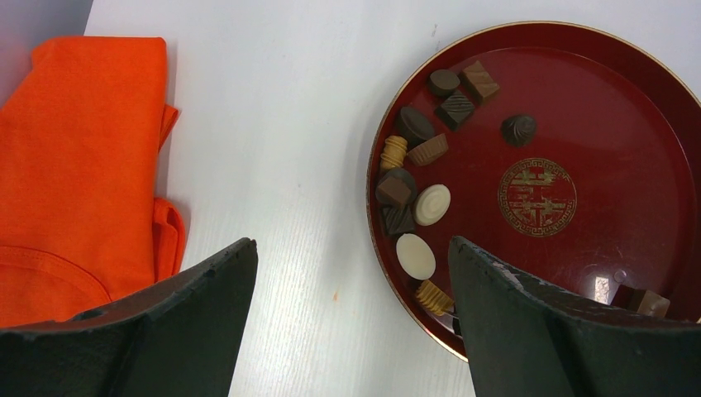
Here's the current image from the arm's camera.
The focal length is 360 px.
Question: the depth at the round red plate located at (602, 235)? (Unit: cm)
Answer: 30.9 centimetres

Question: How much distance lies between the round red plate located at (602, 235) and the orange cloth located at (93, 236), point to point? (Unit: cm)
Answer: 43.4 centimetres

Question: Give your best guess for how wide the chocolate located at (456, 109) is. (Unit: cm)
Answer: 2.8 centimetres

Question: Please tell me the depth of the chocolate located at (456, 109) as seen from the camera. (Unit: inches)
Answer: 12.2 inches

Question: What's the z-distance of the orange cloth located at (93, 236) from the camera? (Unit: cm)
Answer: 29.5 centimetres

